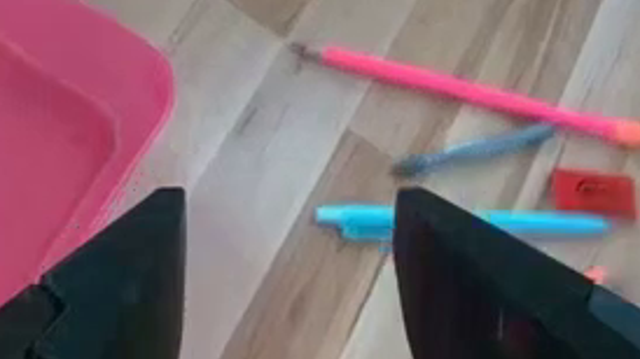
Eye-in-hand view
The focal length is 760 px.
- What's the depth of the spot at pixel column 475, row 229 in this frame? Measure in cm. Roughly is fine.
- around 10 cm
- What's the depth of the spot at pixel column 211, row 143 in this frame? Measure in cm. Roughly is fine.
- around 32 cm
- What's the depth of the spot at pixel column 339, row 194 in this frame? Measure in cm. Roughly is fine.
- around 34 cm
